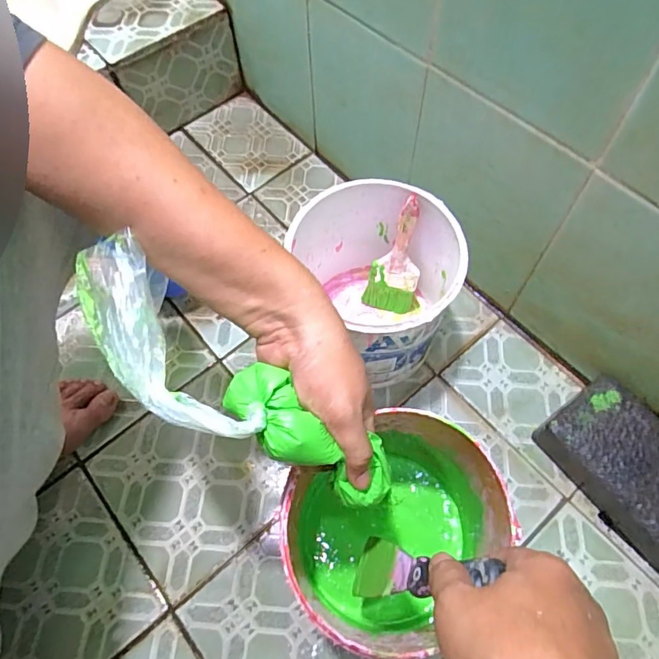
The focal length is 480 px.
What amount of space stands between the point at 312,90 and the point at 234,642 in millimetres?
730

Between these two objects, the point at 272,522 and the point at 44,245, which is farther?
the point at 272,522

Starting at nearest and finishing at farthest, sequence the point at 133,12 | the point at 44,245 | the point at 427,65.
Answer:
the point at 44,245 → the point at 427,65 → the point at 133,12

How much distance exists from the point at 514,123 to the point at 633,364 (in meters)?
0.29

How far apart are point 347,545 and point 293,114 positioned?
66.7 centimetres

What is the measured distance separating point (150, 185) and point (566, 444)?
489 millimetres

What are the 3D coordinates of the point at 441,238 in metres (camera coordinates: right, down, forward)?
(0.127, -0.103, 0.550)

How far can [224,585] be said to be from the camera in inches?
20.74

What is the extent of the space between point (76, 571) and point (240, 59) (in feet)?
2.64

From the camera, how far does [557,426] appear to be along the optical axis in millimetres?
537

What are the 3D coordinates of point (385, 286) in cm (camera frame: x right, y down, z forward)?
(7.3, -5.6, 63.3)

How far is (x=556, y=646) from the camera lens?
184mm

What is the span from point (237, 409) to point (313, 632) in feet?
1.09

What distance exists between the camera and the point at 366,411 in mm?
334

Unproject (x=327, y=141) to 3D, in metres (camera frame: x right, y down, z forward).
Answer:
(-0.002, -0.302, 0.777)

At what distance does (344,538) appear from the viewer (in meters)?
0.53

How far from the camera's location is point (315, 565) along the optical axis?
1.690 feet

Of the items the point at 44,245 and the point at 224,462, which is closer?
the point at 44,245

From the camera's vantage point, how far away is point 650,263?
0.45 meters

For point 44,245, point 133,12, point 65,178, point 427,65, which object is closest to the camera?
point 65,178

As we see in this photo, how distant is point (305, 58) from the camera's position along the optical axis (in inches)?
27.47

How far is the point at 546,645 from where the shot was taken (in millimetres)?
184
